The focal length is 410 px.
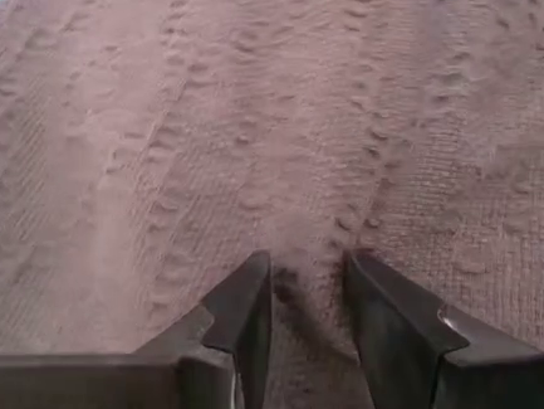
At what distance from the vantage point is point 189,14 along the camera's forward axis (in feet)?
0.459

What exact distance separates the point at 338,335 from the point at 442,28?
0.310ft

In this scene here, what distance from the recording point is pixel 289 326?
0.348ft

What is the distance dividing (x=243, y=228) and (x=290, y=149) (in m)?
0.027

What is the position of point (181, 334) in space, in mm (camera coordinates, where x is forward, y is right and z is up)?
(64, -14, -20)

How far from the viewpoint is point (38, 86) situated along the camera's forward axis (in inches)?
5.63

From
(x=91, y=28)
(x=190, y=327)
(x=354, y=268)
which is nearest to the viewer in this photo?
(x=190, y=327)

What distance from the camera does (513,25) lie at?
118 mm

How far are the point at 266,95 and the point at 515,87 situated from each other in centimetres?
7.1

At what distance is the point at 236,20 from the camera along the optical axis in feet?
0.443

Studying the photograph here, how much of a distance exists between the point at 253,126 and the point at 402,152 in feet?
0.145

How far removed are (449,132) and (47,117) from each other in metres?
0.130

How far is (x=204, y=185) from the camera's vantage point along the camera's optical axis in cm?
12.1

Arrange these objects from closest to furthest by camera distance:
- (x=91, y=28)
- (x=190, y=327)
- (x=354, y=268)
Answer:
(x=190, y=327), (x=354, y=268), (x=91, y=28)

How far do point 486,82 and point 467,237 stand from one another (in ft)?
0.148

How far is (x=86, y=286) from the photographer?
120mm

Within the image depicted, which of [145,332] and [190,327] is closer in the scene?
[190,327]

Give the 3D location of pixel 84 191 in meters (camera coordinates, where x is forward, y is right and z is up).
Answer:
(0.129, -0.060, 0.004)

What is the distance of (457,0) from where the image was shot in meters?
0.123

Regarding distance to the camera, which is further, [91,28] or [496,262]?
[91,28]

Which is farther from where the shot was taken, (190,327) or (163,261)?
(163,261)

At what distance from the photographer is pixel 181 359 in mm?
37

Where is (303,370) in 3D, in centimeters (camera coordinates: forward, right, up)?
(10.3, 0.8, -4.2)
